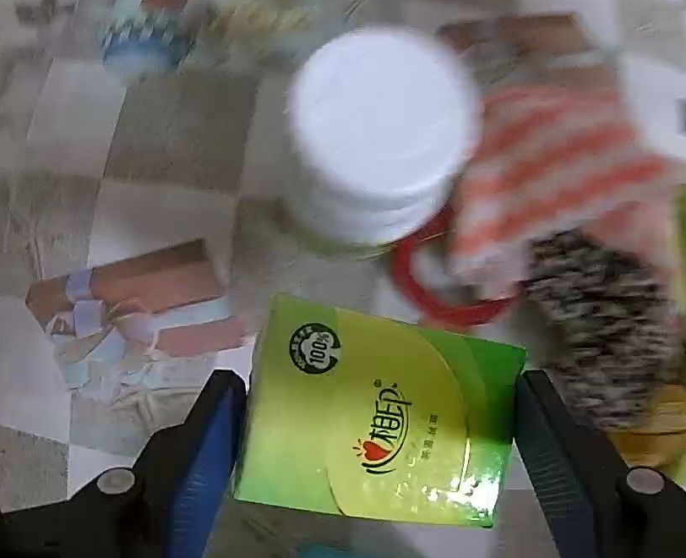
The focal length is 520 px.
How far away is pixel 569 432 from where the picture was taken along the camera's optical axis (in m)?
0.090

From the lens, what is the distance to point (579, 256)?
20.7 cm

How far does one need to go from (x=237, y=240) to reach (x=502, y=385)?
14.5cm

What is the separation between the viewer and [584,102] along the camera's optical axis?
0.630ft

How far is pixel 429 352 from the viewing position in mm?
114

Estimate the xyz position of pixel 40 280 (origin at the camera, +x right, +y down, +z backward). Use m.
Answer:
(-0.143, 0.003, -0.215)

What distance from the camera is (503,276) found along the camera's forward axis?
21.6 cm

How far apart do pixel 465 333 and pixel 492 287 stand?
26 mm

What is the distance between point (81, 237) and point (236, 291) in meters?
0.079

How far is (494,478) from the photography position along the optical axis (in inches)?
4.47

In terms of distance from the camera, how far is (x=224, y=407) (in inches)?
4.10

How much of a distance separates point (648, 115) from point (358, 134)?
0.223m

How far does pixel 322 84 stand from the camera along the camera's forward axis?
0.131 meters

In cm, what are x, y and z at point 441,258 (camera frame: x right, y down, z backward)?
(4.5, -0.9, -23.3)

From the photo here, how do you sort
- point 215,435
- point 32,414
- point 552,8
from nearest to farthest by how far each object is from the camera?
point 215,435 → point 32,414 → point 552,8

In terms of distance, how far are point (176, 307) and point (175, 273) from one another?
0.015 metres

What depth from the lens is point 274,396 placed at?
0.108 metres

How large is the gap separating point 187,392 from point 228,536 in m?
0.069

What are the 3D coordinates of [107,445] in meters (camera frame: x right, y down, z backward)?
(-0.107, 0.076, -0.210)

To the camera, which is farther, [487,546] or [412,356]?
[487,546]

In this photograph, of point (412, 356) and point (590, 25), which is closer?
point (412, 356)

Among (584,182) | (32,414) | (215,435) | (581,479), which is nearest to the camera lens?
(581,479)

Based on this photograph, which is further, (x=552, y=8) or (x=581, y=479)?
(x=552, y=8)
